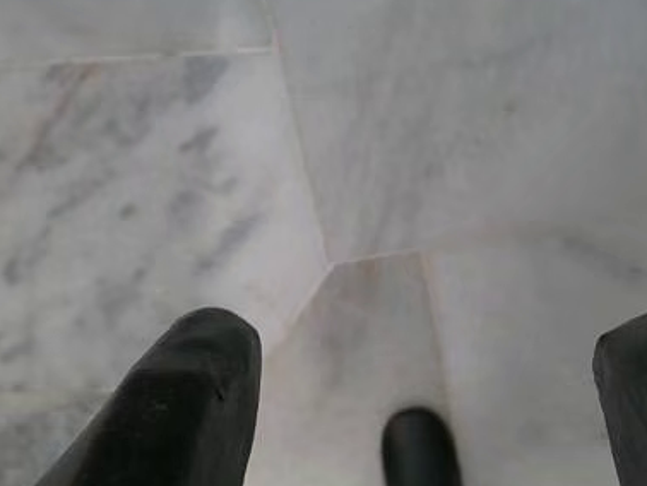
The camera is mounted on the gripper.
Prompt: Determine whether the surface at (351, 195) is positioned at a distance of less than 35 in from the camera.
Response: Yes.

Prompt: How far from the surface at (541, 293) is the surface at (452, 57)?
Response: 9.5 in.

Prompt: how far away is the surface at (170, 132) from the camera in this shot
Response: 27.4 in.

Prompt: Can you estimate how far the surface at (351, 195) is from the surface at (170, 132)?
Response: 7.4 in.

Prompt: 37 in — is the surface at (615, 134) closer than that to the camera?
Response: Yes.

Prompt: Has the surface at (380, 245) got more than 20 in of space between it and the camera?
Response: Yes.

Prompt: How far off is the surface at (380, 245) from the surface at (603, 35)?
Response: 11.5 in.

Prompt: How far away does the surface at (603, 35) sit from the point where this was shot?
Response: 25.9 in.

